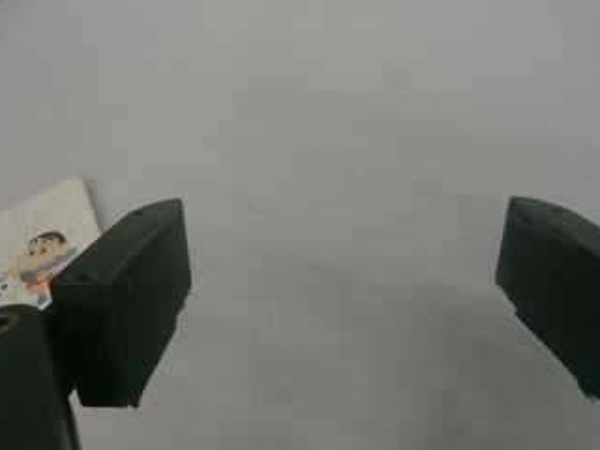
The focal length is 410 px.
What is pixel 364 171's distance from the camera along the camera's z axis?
0.147 metres

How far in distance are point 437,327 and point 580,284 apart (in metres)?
0.051

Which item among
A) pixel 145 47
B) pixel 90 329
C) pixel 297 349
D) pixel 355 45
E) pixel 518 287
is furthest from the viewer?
pixel 145 47

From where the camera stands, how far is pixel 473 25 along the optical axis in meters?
0.173

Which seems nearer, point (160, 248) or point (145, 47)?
point (160, 248)

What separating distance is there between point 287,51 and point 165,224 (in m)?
0.126

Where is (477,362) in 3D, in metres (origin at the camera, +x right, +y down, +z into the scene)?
(0.049, 0.038, 0.111)

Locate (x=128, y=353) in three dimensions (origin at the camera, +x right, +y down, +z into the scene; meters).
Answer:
(-0.029, 0.022, 0.071)

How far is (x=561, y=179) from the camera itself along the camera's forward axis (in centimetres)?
13.3

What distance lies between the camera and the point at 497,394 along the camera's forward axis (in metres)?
0.106

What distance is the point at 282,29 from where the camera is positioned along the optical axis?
0.625 feet

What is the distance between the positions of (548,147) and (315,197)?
84 millimetres

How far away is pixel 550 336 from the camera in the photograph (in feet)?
0.258

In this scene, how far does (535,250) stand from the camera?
8.2 cm

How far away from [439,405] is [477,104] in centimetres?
10.9

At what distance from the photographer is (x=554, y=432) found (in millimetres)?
100

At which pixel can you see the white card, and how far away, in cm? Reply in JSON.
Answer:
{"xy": [17, 255], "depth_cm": 14.5}

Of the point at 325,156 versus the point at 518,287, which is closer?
the point at 518,287
